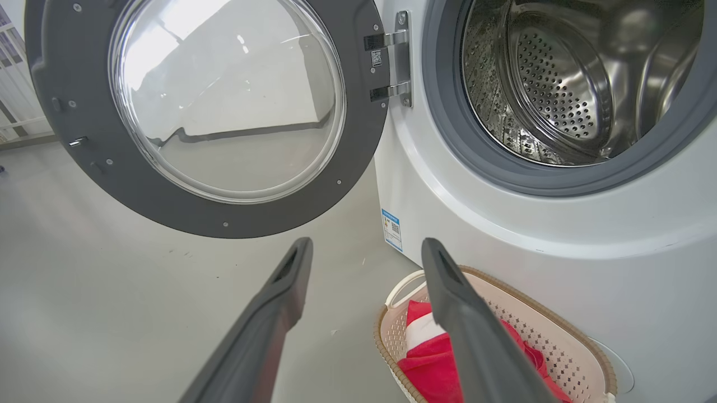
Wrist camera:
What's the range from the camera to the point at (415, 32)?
~40.1 centimeters.

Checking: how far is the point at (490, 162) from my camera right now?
~40.4 centimeters.

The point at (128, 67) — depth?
~31.6 centimeters.

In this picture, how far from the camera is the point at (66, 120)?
~31.2 centimeters.

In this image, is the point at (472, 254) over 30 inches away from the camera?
No.

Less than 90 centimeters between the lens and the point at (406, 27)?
Yes.

